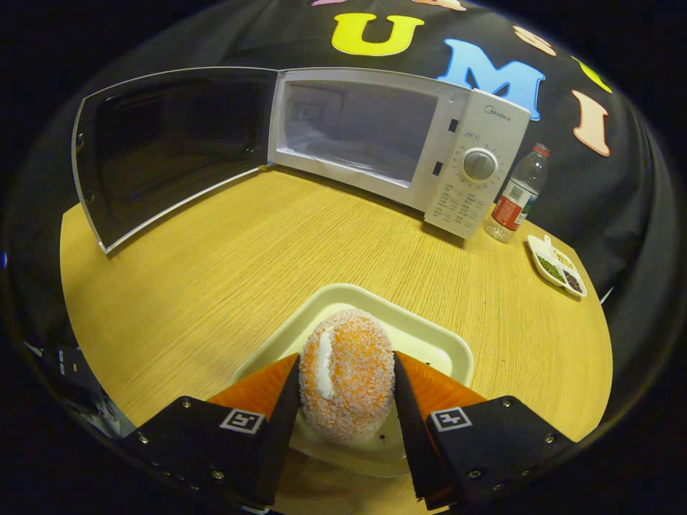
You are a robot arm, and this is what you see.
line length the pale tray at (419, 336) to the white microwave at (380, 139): 329 mm.
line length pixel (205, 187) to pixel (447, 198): 356 mm.
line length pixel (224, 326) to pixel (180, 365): 57 mm.
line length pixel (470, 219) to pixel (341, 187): 222 mm.
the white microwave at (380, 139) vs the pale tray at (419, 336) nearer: The pale tray.
